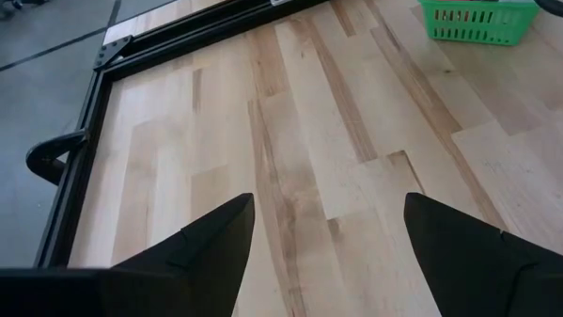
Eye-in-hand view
Query: How much more forward travel do the fingers need to be level with the basket at (464, 21)? In inches, please.
Result: 9.5 in
Query: Relative to the gripper, is the basket at (464, 21) on the left?
Result: no
Query: In the end effector frame, what up/down move lines me up with the basket at (464, 21)? In inches, please.
Result: up: 2.9 in
